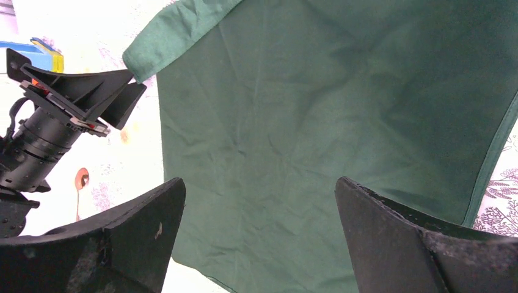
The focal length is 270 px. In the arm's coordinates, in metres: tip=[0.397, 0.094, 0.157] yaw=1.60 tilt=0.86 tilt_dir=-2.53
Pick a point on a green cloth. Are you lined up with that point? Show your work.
Green cloth: pixel (319, 91)
Spot straight below the gripper: (339, 143)
Error right in the image: about -0.023 m
Error up in the image: about 0.054 m
Image right, in the arm's axes = (cos(yaw), sin(yaw)) = (cos(1.60), sin(1.60)) = (-0.029, 1.000)
Image up, in the arm's axes = (-sin(yaw), cos(yaw)) = (-1.000, -0.029)
Move = error right * image right + error up * image up = -0.023 * (-0.029, 1.000) + 0.054 * (-1.000, -0.029) = (-0.053, -0.025) m
Target = tip + move = (0.397, 0.094) + (-0.053, -0.025) = (0.344, 0.069) m
Length of the move = sqrt((-0.053)^2 + (-0.025)^2) = 0.059 m
Lined up (within 0.02 m)? 0.059 >= 0.02, so no
